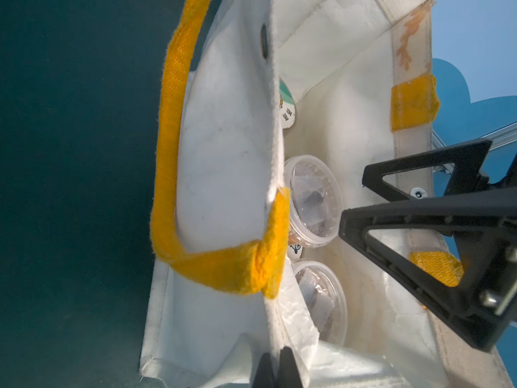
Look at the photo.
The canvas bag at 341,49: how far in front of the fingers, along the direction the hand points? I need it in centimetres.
roughly 20.5 centimetres
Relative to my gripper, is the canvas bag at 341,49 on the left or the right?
right
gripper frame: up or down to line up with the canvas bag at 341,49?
up
